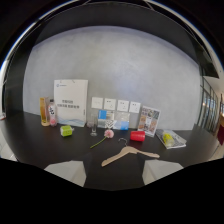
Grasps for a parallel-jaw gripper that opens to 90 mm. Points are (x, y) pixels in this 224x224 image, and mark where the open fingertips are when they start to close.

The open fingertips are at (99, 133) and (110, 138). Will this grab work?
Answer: No

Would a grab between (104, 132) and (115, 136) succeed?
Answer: Yes

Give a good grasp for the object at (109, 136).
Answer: [[103, 133], [114, 136]]

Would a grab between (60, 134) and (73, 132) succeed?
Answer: Yes

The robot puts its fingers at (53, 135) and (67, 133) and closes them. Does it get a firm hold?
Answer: No

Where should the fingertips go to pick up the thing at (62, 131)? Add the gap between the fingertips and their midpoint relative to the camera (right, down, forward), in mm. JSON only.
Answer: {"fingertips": [[60, 132], [73, 130]], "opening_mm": 87, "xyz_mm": [-286, 120, 490]}

